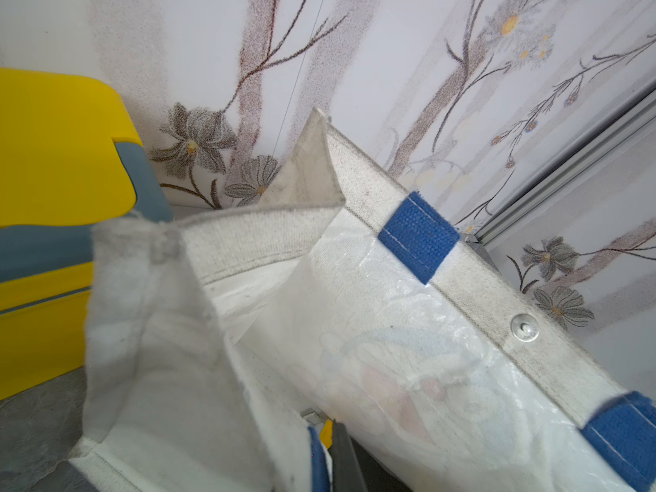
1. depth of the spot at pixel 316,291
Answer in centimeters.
17.5 cm
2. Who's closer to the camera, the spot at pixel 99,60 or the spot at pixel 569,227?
The spot at pixel 99,60
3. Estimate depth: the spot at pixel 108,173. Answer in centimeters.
17.2 cm
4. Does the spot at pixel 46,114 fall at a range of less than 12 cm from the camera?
No
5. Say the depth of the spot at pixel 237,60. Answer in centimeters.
27.7 cm
